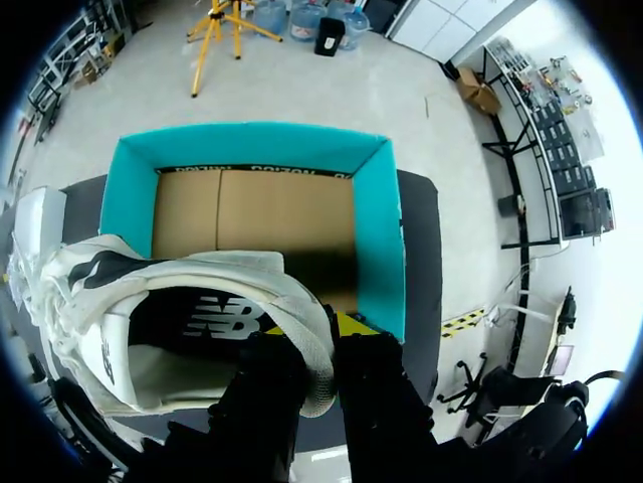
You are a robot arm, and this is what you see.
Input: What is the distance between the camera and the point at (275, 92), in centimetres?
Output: ~121.3 cm
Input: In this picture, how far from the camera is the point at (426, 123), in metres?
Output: ~1.513 m
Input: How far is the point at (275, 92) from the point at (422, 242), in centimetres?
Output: ~139.7 cm
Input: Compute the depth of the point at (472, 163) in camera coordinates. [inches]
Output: ~63.9 in
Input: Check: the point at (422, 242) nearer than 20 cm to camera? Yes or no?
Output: no
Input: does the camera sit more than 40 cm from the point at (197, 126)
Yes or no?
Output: no
